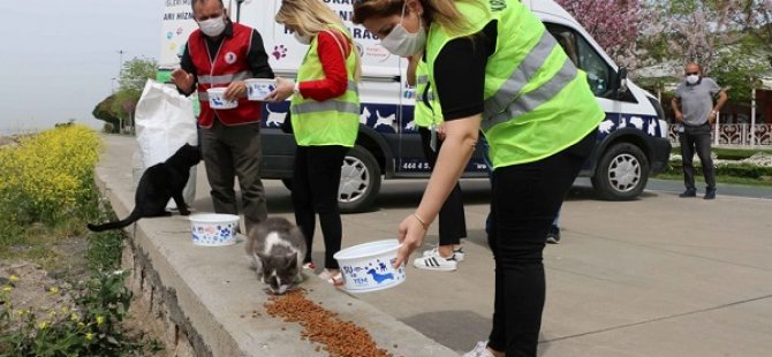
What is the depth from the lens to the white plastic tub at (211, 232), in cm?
418.0
